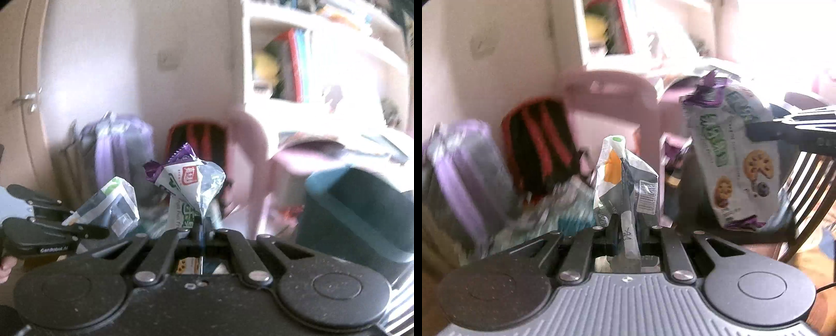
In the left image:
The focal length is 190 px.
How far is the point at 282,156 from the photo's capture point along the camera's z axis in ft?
1.157

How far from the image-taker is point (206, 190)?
0.139 meters

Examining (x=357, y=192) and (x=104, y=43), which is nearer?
(x=357, y=192)

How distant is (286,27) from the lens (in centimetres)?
51.9

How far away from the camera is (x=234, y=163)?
2.854ft

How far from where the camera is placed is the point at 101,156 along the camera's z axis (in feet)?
2.045

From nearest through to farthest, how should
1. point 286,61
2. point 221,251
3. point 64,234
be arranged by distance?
point 221,251, point 64,234, point 286,61

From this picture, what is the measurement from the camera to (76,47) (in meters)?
0.625

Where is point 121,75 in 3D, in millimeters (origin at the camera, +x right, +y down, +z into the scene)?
(-384, -458, 716)

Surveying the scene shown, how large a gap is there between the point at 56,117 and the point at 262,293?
114.1cm

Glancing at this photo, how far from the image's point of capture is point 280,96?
62.5 cm

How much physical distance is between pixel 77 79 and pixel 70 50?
190 mm

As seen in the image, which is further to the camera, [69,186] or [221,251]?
[69,186]

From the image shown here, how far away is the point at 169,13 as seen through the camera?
1.992 feet

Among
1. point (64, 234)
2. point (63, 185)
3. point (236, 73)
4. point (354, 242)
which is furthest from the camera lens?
point (63, 185)

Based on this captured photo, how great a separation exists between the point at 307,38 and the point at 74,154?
3.778ft

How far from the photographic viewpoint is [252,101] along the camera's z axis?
600 millimetres

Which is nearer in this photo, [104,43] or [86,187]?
[104,43]

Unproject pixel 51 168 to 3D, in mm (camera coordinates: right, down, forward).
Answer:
(-825, -47, 774)

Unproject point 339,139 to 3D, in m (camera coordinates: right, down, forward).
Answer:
(0.304, -0.086, 0.357)

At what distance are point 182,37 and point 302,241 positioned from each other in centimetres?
84.3

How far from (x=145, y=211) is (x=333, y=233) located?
0.668 m

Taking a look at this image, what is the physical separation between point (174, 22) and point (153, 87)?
0.320 metres
